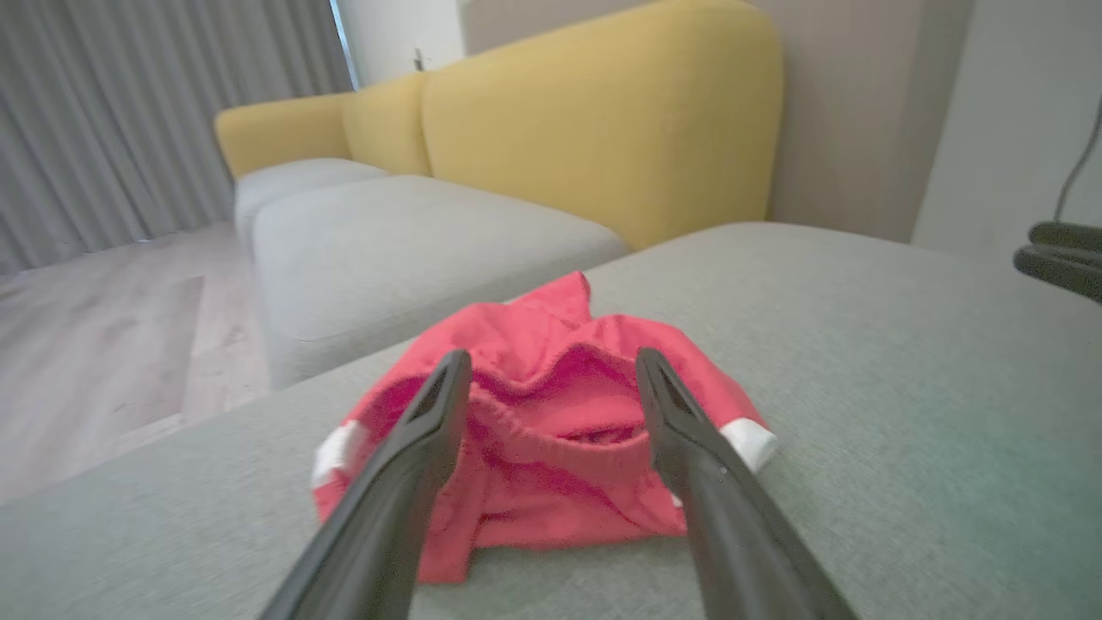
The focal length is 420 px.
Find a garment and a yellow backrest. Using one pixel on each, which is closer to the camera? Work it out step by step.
Garment: pixel (553, 485), depth: about 17.8 cm
Yellow backrest: pixel (384, 132), depth: about 174.7 cm
Comparison: 17.8 < 174.7
Closer to the camera: garment
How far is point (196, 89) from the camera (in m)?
2.534
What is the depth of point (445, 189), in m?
1.064
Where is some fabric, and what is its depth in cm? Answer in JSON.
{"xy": [384, 251], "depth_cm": 64.9}
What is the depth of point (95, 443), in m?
0.873
